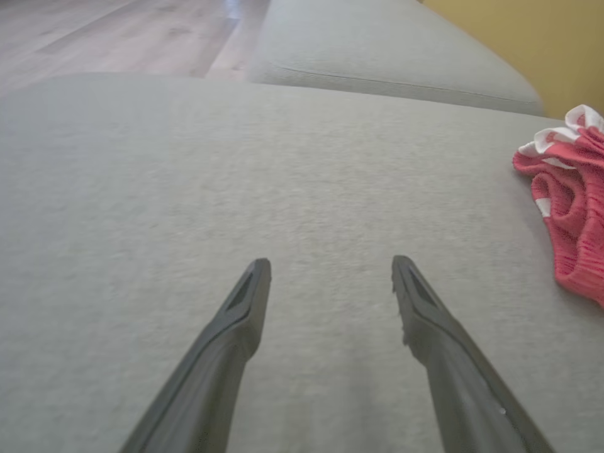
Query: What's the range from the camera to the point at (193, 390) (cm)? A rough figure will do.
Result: ~6 cm
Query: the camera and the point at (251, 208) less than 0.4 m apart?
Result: yes
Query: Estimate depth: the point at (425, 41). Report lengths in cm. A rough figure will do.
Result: ~59 cm
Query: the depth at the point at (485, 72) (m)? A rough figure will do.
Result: ~0.54 m
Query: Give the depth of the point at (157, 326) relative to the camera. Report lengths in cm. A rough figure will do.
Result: ~13 cm
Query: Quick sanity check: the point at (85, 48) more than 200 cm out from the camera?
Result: no
